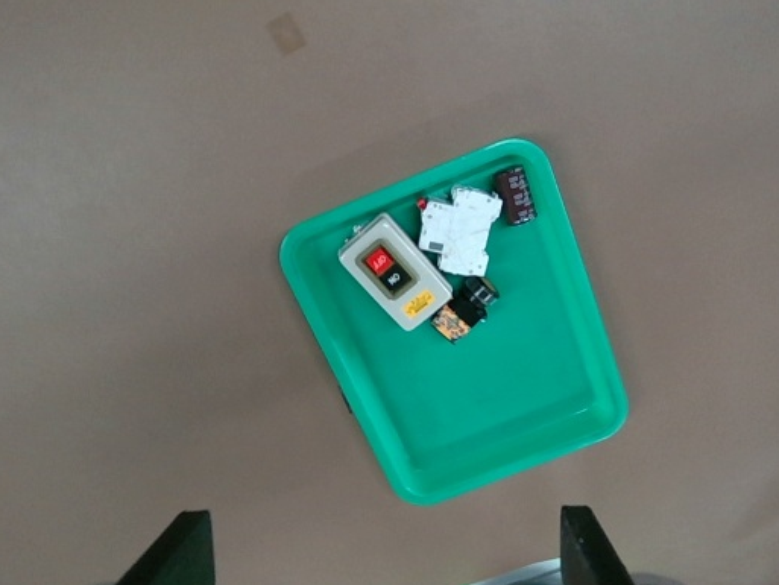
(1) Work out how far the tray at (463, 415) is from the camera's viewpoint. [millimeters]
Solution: 637
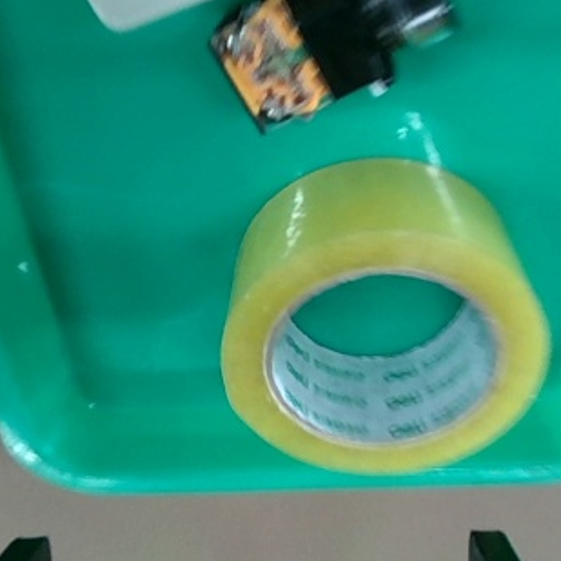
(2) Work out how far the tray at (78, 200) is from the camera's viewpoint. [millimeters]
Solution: 259
